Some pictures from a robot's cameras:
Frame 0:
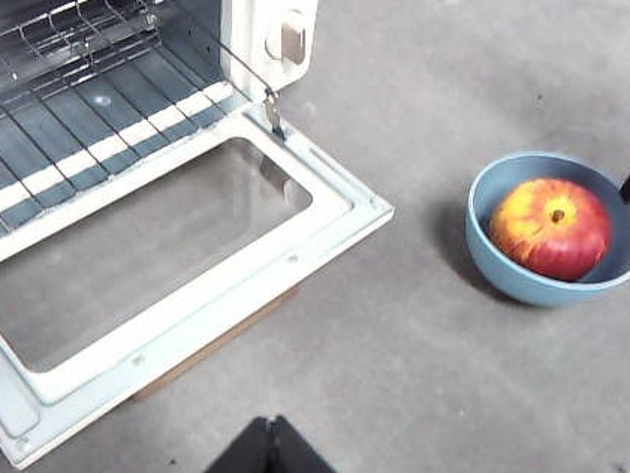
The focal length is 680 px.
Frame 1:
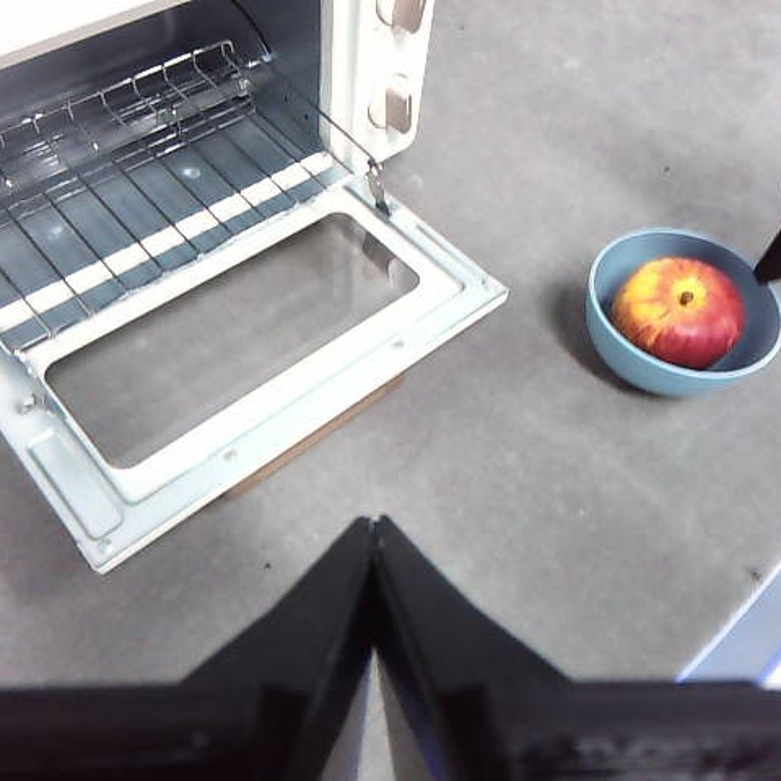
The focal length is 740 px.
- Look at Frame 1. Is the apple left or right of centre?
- Right.
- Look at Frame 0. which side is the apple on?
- Right.
